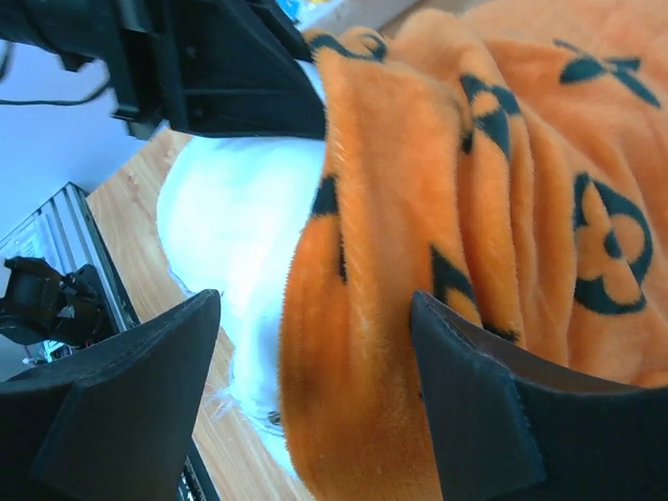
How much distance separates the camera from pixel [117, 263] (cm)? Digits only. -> 60.8
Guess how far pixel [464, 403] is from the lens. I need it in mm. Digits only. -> 86
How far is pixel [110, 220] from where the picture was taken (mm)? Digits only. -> 656
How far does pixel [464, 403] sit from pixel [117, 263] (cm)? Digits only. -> 62.8
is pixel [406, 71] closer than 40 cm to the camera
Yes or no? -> Yes.
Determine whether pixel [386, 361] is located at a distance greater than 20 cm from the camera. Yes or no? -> No.
